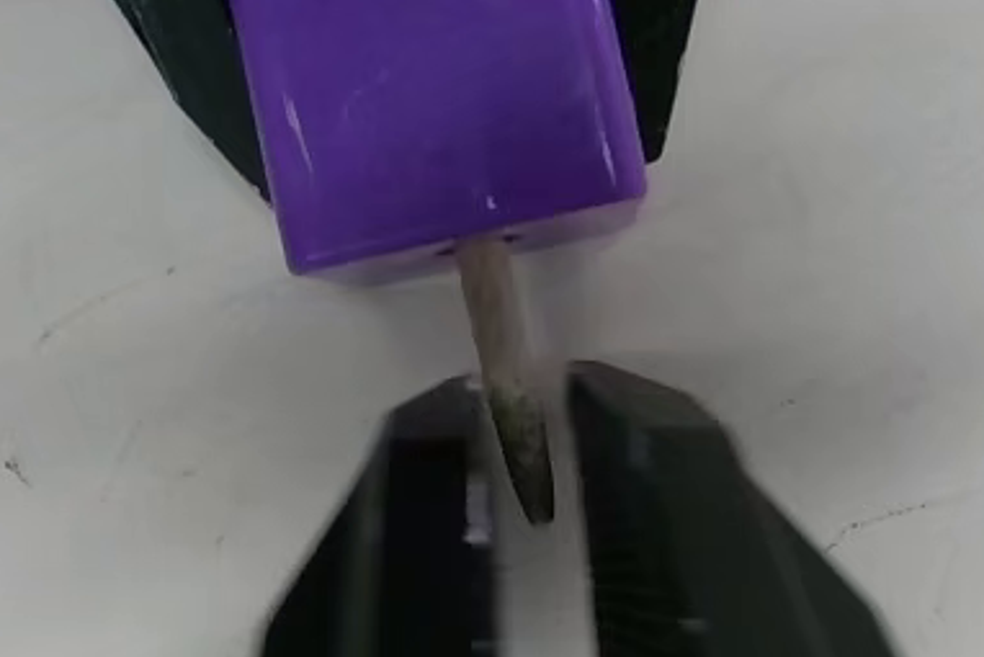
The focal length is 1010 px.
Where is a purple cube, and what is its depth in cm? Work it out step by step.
Location: (439, 86)
Edge pixels: (253, 98), (611, 20)
Size in the image = sqrt((611 - 253)^2 + (98 - 20)^2) = 366 px
True size: about 2.9 cm
Depth = focal length * true size / size in the image = 1010 * 2.9 / 366 = 8.0 cm
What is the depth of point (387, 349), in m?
0.106
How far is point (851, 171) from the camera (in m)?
0.102
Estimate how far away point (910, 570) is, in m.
0.101
